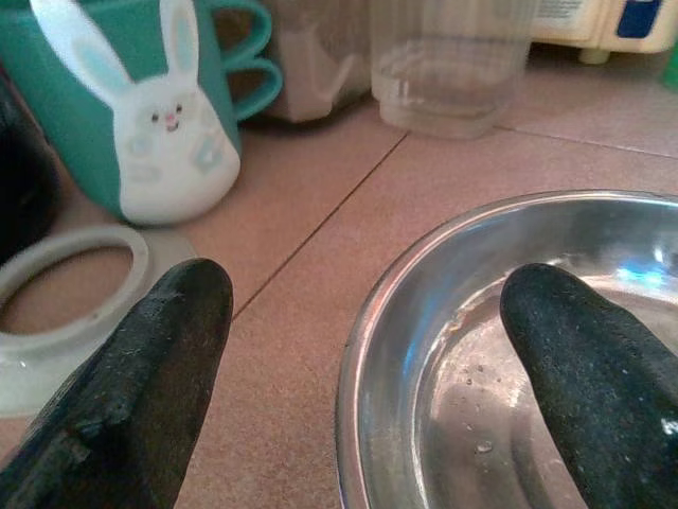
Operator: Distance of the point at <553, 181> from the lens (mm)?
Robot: ~212 millimeters
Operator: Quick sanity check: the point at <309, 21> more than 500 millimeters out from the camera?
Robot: nope
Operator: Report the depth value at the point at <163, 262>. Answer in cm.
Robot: ~18.3 centimeters
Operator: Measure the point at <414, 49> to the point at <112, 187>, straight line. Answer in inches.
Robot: ~6.6 inches
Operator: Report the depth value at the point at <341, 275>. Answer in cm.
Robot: ~17.8 centimeters
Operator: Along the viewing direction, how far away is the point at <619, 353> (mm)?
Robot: ~65 millimeters
